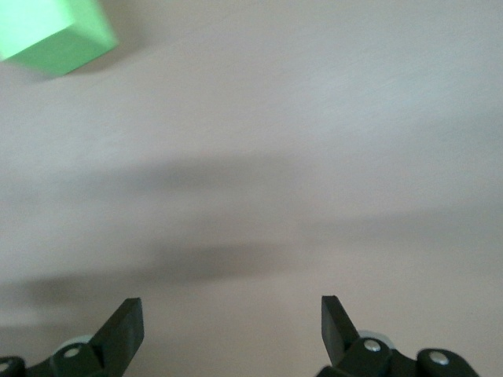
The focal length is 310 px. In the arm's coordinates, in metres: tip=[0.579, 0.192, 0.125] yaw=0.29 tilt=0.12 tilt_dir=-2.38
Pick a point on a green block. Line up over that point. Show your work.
Green block: at (53, 37)
Spot straight below the gripper: (254, 230)
Error right in the image ≈ -0.139 m
Error up in the image ≈ 0.159 m
Image right, in the arm's axes = (cos(yaw), sin(yaw)) = (cos(0.29), sin(0.29)) = (0.958, 0.286)
Image up, in the arm's axes = (-sin(yaw), cos(yaw)) = (-0.286, 0.958)
Move = error right × image right + error up × image up = -0.139 × (0.958, 0.286) + 0.159 × (-0.286, 0.958) = (-0.179, 0.113) m
Goal = tip + move = (0.579, 0.192) + (-0.179, 0.113) = (0.400, 0.305) m
Length of the move = √((-0.179)² + 0.113²) = 0.212 m
Lined up to begin with (within 0.02 m)? 0.212 ≥ 0.02, so no
